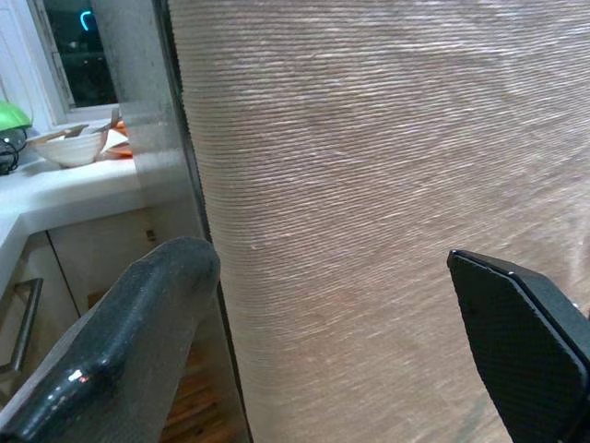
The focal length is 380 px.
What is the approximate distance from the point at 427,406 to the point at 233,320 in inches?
5.74

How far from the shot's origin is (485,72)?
159 mm

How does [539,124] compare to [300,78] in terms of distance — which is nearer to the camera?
[300,78]

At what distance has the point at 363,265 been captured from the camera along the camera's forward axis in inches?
6.47

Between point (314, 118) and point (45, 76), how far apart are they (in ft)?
2.950

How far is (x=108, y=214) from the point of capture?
0.576 m

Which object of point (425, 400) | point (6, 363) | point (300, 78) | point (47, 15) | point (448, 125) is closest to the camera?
point (300, 78)

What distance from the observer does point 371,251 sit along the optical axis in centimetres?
16.4

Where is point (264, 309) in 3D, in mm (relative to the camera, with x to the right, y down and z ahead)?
(-14, 36, 153)

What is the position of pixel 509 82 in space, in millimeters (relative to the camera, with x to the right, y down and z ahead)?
(96, -64, 169)

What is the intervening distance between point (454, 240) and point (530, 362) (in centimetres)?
12.7

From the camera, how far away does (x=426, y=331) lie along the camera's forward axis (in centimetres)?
20.5

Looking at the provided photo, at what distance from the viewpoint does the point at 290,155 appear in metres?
0.130

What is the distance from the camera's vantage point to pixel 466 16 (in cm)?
14.4

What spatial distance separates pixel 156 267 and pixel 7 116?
2.909 ft

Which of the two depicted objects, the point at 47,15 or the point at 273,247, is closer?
the point at 273,247

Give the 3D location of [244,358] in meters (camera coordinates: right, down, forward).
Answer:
(-0.025, 0.064, 0.174)

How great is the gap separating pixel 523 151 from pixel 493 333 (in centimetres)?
14.6

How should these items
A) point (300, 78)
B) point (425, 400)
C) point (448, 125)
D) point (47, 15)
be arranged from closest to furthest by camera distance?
point (300, 78), point (448, 125), point (425, 400), point (47, 15)

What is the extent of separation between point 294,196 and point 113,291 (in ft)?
0.260

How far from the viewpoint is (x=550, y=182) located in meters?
0.213

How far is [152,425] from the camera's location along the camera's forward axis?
0.067 meters

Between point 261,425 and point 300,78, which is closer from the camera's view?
point 300,78
